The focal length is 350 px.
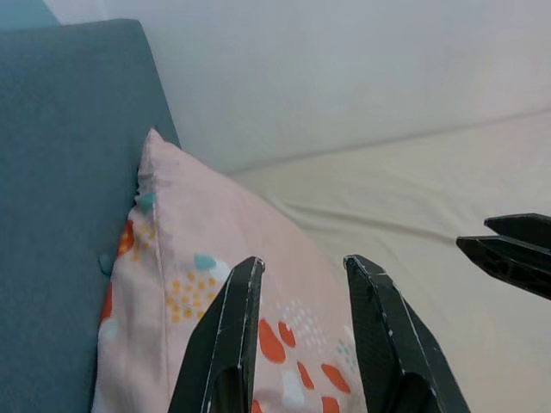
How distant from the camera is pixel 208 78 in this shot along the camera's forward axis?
2.888 feet

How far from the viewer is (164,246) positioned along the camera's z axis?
0.343 meters

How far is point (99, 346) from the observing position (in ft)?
0.914

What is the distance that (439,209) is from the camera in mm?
782

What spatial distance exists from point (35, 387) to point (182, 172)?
300mm

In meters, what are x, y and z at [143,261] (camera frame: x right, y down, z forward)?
(-0.131, 0.056, 0.340)

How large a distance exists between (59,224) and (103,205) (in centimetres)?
8.6

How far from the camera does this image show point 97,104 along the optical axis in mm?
407

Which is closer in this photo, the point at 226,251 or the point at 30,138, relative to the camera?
the point at 30,138

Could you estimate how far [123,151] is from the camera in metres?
0.470

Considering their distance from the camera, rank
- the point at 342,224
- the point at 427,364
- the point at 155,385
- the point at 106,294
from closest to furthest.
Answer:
1. the point at 427,364
2. the point at 155,385
3. the point at 106,294
4. the point at 342,224

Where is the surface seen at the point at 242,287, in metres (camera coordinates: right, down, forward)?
(-0.009, 0.021, 0.088)

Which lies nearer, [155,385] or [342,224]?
[155,385]

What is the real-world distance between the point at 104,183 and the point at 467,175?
2.723 ft

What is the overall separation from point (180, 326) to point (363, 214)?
595mm

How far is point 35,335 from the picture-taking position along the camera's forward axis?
22.4cm

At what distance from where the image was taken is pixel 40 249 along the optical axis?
0.249m

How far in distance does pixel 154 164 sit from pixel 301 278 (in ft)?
0.813

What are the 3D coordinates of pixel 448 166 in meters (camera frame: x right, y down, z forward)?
(0.445, -0.101, 0.915)

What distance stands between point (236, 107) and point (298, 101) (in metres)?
0.170

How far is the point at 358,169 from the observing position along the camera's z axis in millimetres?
950

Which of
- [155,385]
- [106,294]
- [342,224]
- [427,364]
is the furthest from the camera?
[342,224]

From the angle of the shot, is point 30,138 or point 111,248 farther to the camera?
point 111,248
